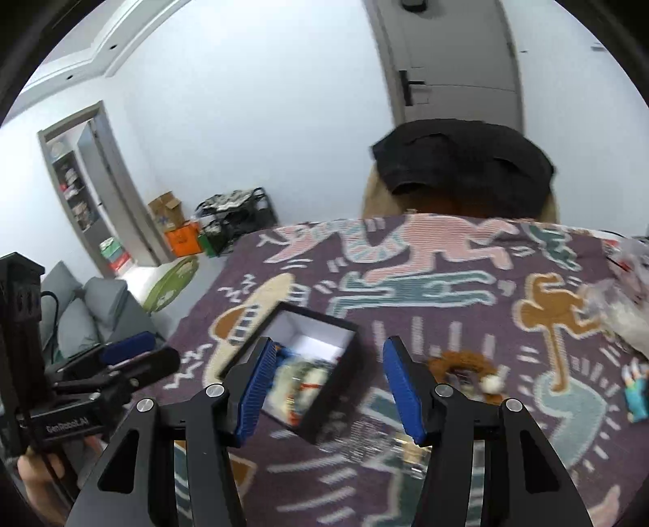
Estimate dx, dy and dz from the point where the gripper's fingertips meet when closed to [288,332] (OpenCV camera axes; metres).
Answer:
(-0.051, 0.030, 0.175)

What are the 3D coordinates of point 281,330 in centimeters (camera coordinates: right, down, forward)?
(-5.7, 6.1, 29.3)

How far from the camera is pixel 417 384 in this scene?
8.4 centimetres

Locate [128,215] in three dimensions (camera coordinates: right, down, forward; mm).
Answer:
(-2178, -691, 2018)

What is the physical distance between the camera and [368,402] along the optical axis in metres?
0.226

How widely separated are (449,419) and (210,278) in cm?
207.7

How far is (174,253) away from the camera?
237.8cm

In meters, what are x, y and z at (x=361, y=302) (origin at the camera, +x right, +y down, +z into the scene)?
(0.044, 0.031, 0.334)

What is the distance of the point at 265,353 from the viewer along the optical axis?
0.107 meters

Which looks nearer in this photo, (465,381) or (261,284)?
(465,381)

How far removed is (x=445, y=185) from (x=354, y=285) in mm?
363

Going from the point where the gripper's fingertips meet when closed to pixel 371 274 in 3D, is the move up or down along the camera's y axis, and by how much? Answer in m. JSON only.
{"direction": "up", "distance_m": 0.044}

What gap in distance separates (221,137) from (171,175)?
2.461 feet

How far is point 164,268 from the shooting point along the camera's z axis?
7.686 ft

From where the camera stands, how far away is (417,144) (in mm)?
513

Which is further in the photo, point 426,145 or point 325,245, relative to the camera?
point 426,145

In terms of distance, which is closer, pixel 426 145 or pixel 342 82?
pixel 426 145

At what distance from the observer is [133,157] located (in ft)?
5.742

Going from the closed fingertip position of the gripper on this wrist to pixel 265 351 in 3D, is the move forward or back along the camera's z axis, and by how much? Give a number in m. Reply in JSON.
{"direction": "back", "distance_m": 0.021}

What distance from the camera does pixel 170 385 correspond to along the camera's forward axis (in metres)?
0.284

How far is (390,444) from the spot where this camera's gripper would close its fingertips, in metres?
0.140

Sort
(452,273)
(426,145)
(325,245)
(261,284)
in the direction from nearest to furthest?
(452,273) → (261,284) → (325,245) → (426,145)

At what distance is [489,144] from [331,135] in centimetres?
122.3

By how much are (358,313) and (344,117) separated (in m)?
1.472

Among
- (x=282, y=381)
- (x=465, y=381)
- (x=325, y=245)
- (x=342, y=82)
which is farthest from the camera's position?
(x=342, y=82)

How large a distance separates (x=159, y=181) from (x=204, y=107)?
99.2cm

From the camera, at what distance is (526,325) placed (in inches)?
9.10
